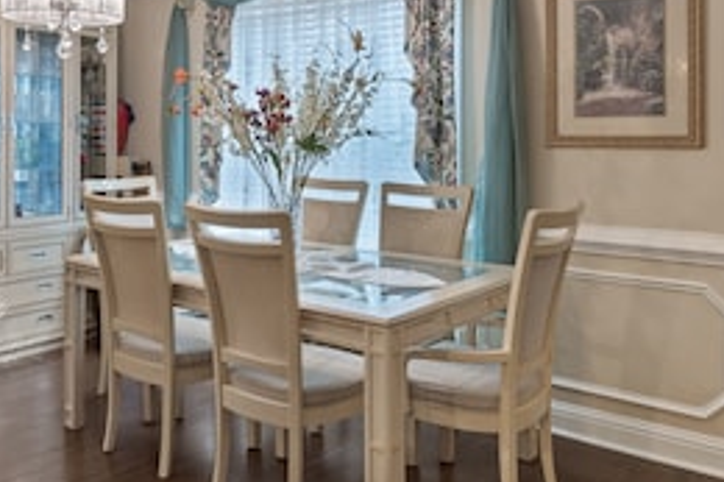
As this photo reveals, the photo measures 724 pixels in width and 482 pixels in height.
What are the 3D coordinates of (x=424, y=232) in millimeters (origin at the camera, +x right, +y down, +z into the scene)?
(264, -56, 3786)

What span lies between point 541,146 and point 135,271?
195 centimetres

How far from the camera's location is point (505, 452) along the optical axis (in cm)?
282

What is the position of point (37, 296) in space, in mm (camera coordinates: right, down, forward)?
(-2053, 347, 4759)

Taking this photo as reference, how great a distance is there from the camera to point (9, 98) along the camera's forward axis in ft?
14.7

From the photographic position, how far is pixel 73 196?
195 inches

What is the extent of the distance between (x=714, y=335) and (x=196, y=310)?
2098 millimetres

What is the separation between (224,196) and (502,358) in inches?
105

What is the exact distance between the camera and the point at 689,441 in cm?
359

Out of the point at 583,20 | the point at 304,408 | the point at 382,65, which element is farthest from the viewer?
the point at 382,65

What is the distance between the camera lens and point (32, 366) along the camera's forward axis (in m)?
4.54

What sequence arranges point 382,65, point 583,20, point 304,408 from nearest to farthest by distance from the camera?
point 304,408
point 583,20
point 382,65

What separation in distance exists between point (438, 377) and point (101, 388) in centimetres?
202

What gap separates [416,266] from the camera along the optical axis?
3430 mm

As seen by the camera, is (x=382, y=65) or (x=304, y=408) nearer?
(x=304, y=408)

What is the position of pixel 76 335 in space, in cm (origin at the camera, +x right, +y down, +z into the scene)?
(-134, 43, 355)

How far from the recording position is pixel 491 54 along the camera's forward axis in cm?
374

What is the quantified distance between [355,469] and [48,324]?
8.14 feet

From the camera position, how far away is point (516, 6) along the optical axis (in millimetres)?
3727

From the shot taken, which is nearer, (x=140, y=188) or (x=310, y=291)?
(x=310, y=291)

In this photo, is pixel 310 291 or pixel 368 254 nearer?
pixel 310 291

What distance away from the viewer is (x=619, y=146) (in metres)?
3.60

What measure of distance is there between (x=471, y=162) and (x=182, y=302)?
5.38ft
